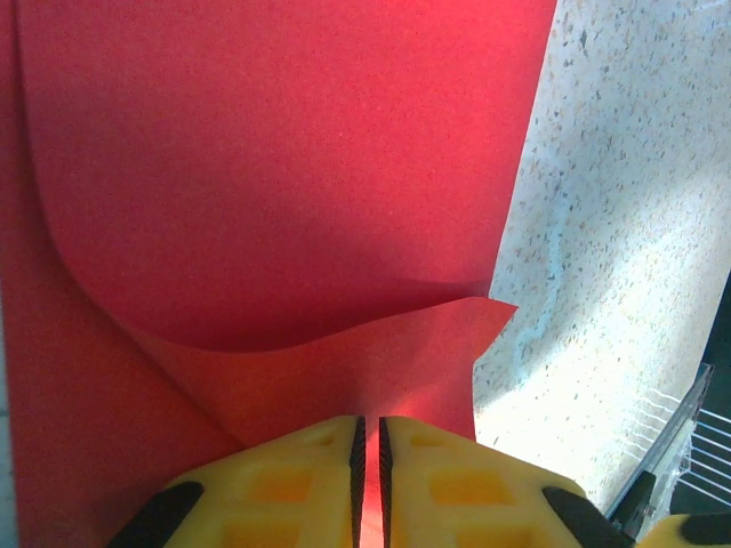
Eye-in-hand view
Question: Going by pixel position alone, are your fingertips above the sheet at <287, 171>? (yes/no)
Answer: no

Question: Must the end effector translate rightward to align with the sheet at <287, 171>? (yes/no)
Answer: no

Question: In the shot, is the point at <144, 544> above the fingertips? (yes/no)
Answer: no

